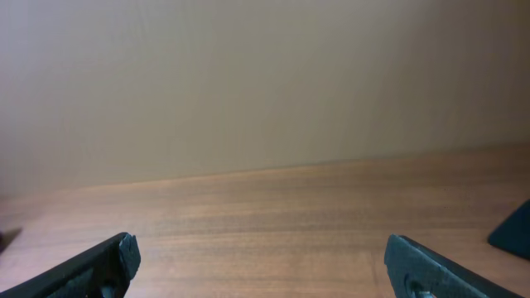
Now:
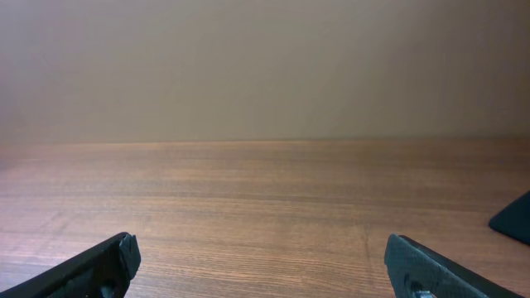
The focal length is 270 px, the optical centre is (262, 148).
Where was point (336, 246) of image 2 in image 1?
[346, 273]
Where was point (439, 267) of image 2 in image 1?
on the gripper
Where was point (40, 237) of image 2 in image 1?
hidden
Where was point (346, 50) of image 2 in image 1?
[339, 81]
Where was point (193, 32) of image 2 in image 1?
[196, 78]
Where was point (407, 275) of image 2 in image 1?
on the gripper
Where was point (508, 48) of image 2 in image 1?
[490, 66]
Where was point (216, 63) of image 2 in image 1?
[219, 103]
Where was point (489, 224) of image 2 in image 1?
[487, 240]
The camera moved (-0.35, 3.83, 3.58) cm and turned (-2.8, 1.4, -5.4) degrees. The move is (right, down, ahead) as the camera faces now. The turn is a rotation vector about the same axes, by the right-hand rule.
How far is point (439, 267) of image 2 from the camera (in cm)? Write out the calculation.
In image 1: it moves with the camera, so can't triangulate
Estimated depth ≈ 6.9 cm
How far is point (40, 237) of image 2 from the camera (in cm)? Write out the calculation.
In image 1: hidden, so can't triangulate
Estimated depth ≈ 39.2 cm
